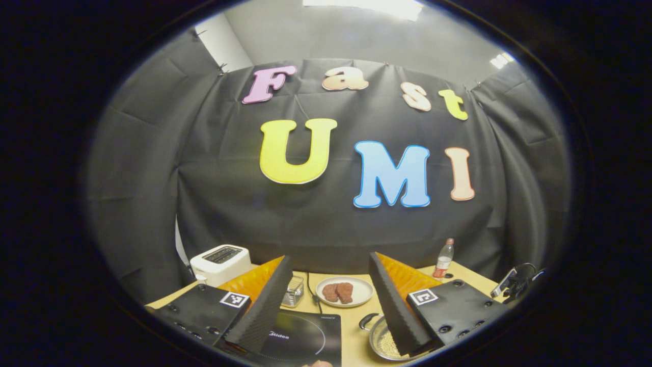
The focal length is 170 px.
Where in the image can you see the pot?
(379, 341)

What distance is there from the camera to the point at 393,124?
733mm

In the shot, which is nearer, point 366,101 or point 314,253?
point 314,253

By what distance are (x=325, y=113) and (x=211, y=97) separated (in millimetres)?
841

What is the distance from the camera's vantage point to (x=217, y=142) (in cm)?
70.5

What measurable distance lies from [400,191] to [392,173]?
100 millimetres

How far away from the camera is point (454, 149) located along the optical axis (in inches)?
27.58

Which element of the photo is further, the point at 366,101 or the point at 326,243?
the point at 366,101

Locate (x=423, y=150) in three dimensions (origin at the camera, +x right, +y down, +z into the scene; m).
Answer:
(0.495, -0.205, 0.707)

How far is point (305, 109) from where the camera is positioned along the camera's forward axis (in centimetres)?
73.8

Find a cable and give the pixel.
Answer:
(316,298)

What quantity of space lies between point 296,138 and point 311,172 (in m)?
0.205

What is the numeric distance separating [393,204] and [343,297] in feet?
1.586

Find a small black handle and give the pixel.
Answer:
(367, 319)

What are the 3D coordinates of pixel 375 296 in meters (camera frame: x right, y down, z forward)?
(0.183, 0.469, 0.457)

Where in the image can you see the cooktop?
(305, 339)

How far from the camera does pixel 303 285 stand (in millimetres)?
472

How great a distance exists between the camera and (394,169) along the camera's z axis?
0.695 m

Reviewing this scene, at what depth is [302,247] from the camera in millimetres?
664

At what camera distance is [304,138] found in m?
0.725

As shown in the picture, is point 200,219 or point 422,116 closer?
point 200,219
